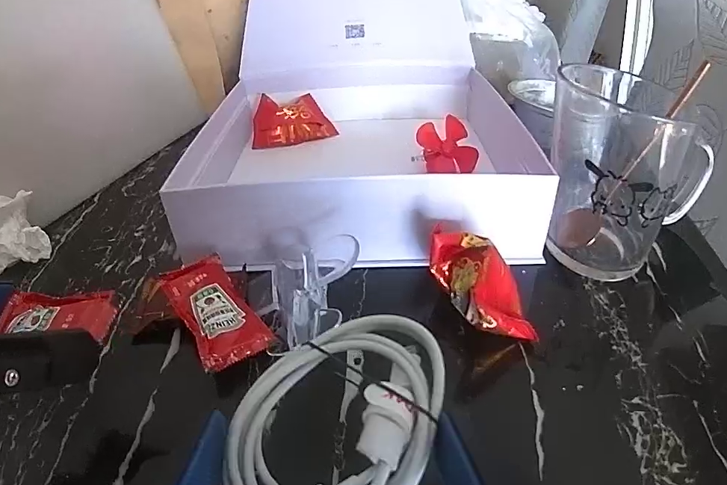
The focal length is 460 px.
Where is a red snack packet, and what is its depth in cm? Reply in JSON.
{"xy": [469, 267], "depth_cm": 21.4}
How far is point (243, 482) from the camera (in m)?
0.110
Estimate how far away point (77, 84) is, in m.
0.341
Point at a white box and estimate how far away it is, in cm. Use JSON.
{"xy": [353, 11], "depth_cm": 40.0}
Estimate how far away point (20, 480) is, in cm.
17.6
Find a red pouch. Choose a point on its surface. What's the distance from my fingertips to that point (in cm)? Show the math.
Where the fingertips would meet: pixel (331, 420), depth ~ 12.9 cm
Red pouch: pixel (278, 126), depth ~ 38.1 cm
Ahead = object depth - fingertip depth = 38.1 - 12.9 = 25.2 cm
Right of the fingertips ~ -4.4 cm
Down from the fingertips ~ -18.3 cm
Straight-line distance = sqrt(ahead**2 + right**2 + down**2) = sqrt(25.2**2 + (-4.4)**2 + (-18.3)**2) = 31.5 cm
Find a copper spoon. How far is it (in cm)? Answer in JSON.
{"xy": [581, 224], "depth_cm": 22.3}
